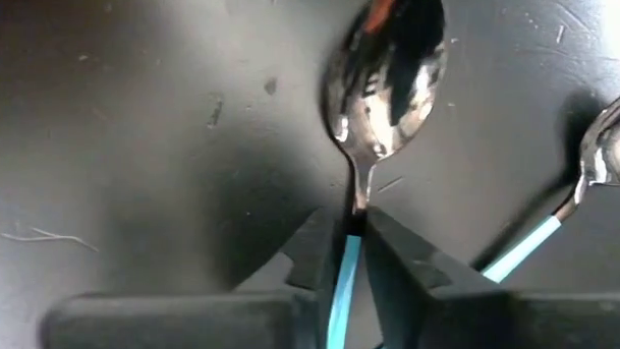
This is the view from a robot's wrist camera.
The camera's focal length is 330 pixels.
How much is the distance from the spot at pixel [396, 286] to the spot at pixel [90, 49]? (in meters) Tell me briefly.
Straight line: 0.104 metres.
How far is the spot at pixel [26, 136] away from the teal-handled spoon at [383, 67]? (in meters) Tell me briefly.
roughly 0.102 metres
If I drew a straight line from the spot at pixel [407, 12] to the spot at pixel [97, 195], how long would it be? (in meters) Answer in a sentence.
That's roughly 0.104 metres.
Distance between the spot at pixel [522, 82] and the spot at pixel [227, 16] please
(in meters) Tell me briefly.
Roughly 0.101 metres.
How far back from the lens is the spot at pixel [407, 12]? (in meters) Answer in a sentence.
It's 0.095 metres away.
